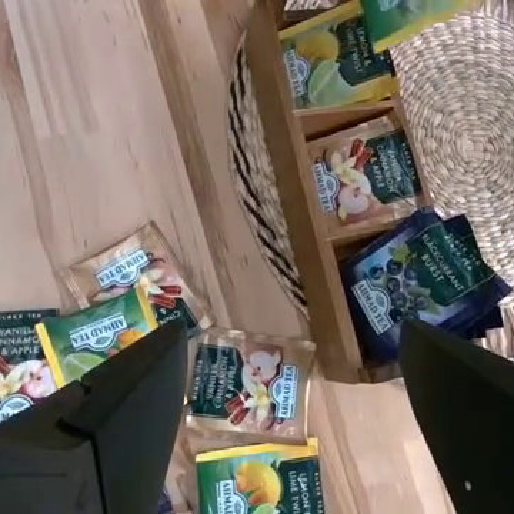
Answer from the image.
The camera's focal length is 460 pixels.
**Question:** How far would the fingers have to move in a straight line to touch the wooden tray @ 296,172?
**Answer:** Looks like 188 mm.

